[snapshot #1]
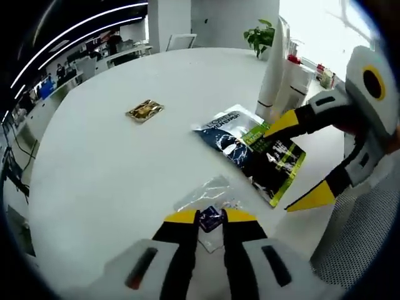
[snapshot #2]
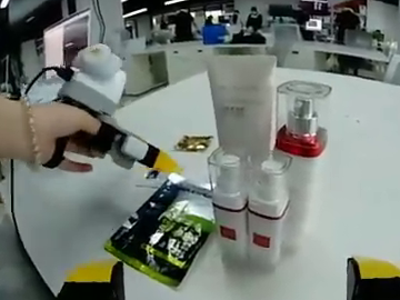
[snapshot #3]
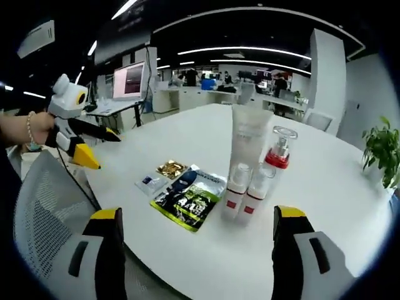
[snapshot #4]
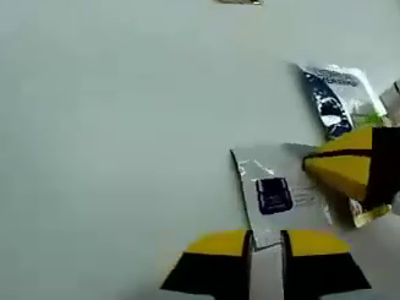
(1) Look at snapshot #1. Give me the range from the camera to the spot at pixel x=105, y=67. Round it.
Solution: about 52 inches
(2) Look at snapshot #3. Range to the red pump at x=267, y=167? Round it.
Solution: about 6 inches
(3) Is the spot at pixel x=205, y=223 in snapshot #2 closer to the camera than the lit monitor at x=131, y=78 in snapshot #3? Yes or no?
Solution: yes
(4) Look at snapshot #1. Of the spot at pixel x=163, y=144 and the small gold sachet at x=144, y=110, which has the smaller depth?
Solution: the spot at pixel x=163, y=144
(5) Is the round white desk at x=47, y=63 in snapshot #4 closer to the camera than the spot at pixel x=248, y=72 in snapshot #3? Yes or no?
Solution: yes
